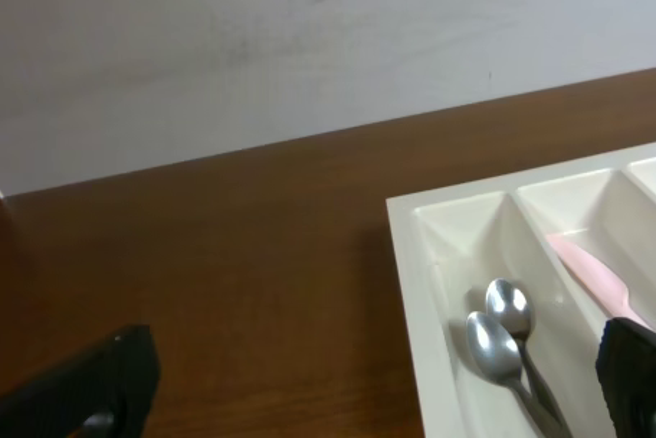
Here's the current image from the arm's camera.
How far left or right of the fingertips is the spoon at pixel 492,346? right: 2.5 inches
Tell me the along-axis distance from the gripper's tips to the spoon at pixel 492,346. 5.0 inches
